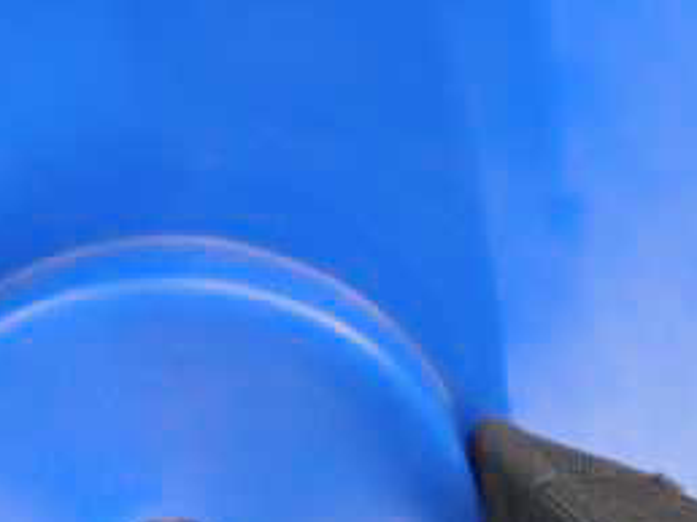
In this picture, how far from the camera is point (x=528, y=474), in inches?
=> 5.5 in
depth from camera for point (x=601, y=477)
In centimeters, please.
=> 13.8 cm
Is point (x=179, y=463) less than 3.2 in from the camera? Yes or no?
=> no
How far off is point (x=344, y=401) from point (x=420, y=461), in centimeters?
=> 0.9 cm
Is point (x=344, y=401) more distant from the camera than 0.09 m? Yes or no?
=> yes
